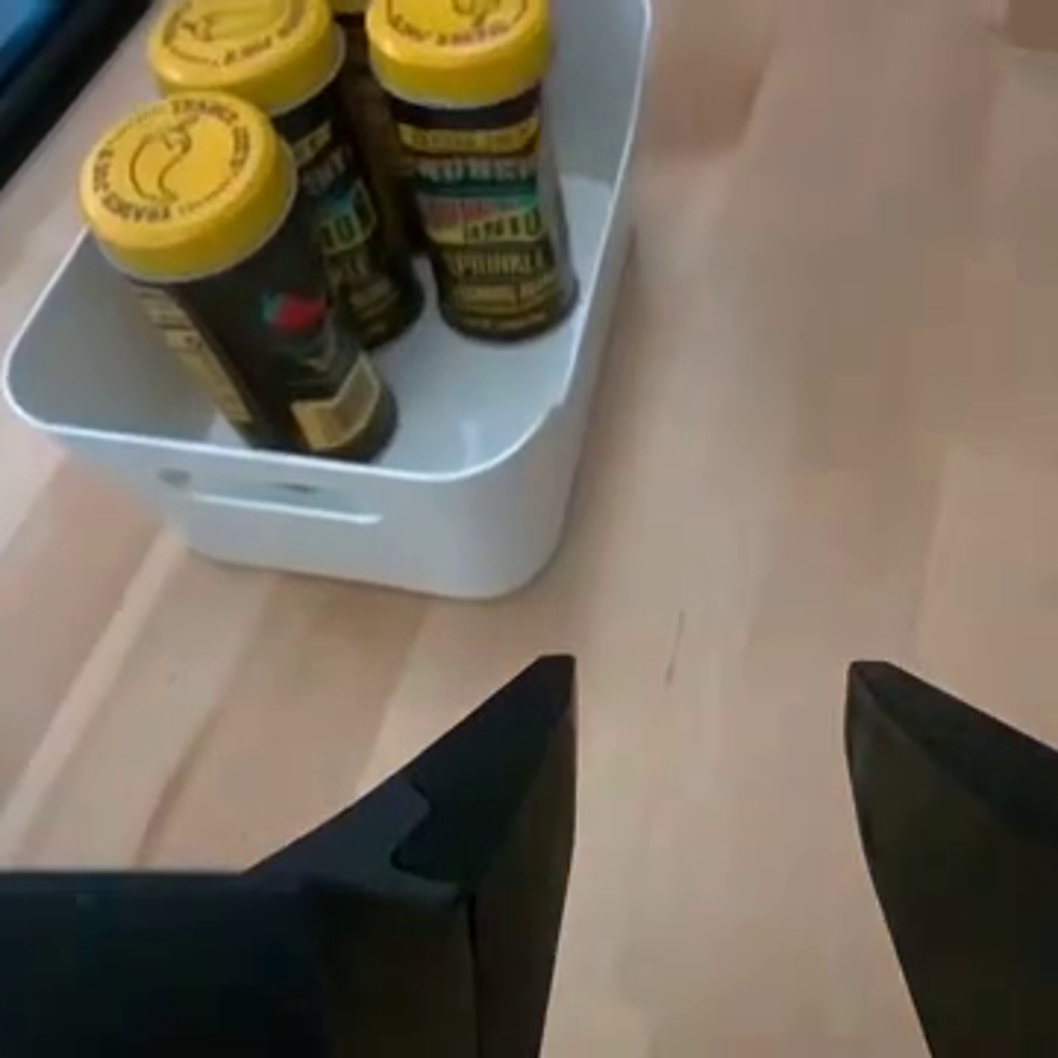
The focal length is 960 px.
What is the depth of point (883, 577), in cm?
28.3
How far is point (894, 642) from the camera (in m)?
0.273
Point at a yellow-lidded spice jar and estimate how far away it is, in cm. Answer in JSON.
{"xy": [186, 180], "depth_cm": 21.5}
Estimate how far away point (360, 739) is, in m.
0.268
